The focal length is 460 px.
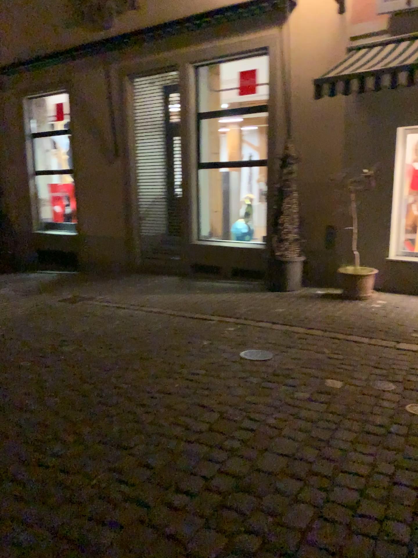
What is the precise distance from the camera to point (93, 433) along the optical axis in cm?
271

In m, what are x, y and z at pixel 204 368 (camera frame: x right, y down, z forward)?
(-0.03, 0.79, 3.82)

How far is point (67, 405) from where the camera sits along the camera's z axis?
122 inches

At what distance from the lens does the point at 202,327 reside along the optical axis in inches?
193

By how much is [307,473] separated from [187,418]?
870 mm

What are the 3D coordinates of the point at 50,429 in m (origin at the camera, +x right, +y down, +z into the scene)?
(-0.95, 0.94, 2.78)

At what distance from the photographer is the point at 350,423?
114 inches

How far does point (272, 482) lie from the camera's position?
7.37 feet

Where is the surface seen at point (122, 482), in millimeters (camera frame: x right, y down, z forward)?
(-421, 1019, 2244)

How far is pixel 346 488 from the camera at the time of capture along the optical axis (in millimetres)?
2205

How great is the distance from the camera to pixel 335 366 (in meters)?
3.88

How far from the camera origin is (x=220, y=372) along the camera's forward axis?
12.2 feet

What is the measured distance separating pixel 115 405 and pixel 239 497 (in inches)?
49.5

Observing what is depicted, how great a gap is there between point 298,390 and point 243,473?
1.17 metres

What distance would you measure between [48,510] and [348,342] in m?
3.23

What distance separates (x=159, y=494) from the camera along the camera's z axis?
2.14 m
